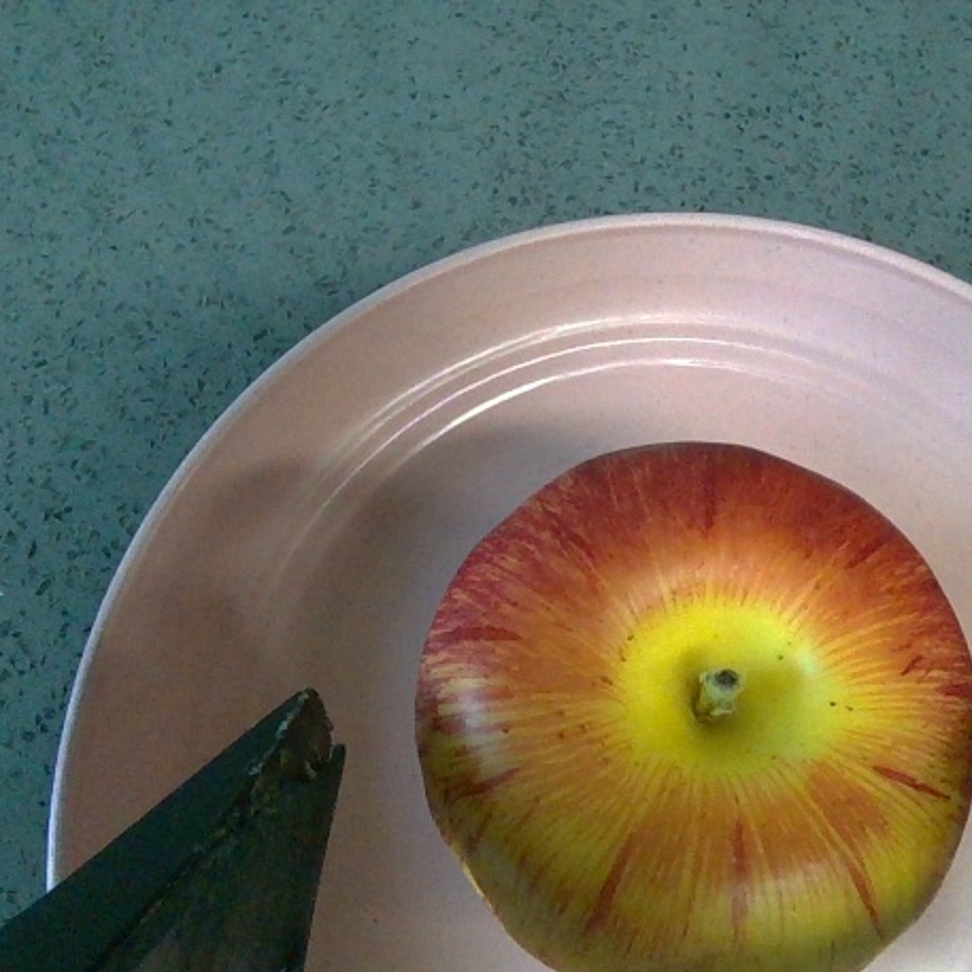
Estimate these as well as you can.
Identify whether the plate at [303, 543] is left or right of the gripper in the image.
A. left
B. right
A.
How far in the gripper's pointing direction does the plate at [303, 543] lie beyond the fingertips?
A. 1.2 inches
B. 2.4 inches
B.
